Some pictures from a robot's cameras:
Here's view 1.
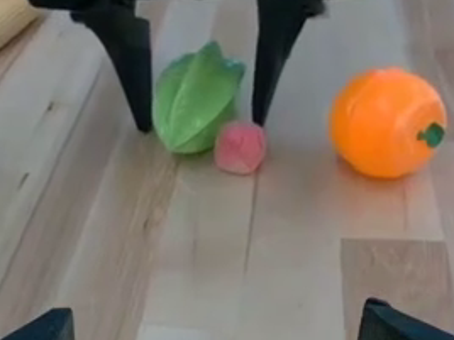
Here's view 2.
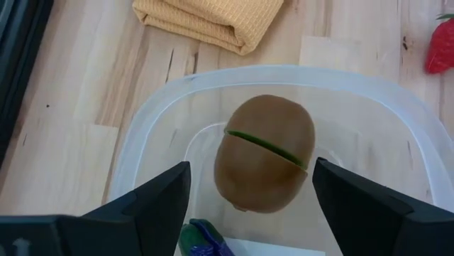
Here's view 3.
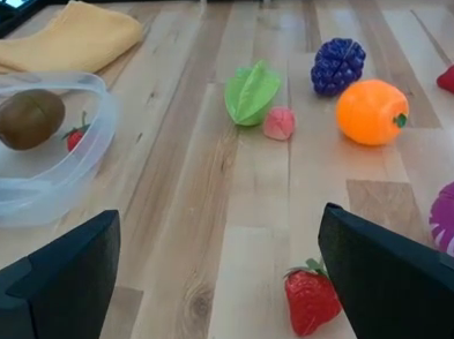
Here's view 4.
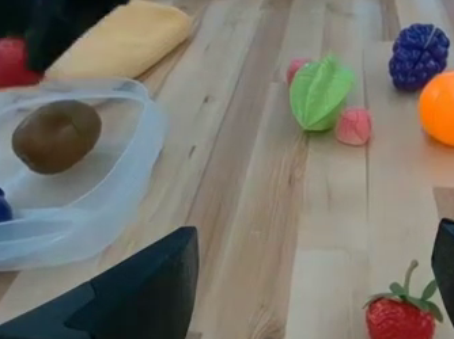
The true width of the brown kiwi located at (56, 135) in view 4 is 6.3 cm.
